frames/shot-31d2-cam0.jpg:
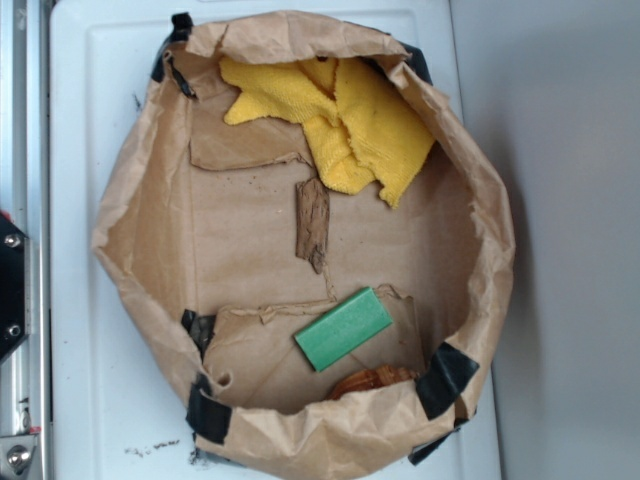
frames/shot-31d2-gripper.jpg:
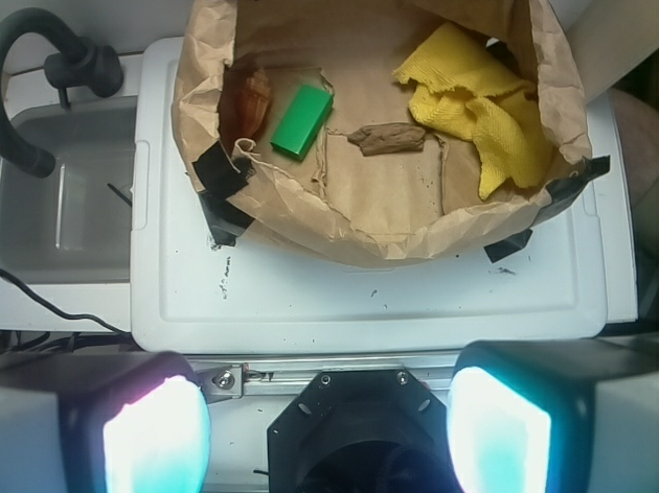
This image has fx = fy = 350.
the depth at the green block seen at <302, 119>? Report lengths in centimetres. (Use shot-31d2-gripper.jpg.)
28.6 cm
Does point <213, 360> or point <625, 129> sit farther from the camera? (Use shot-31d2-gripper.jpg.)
Point <625, 129>
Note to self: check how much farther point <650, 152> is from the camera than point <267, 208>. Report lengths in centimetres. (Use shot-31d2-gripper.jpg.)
14.8 cm
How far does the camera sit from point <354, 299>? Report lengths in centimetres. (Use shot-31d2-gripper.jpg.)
28.7 cm
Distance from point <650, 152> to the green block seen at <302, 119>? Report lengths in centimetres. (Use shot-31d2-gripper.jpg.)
35.4 cm
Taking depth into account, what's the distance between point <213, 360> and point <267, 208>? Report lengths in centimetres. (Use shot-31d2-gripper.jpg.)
16.4 cm
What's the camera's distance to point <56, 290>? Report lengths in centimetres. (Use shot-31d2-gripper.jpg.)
29.6 cm
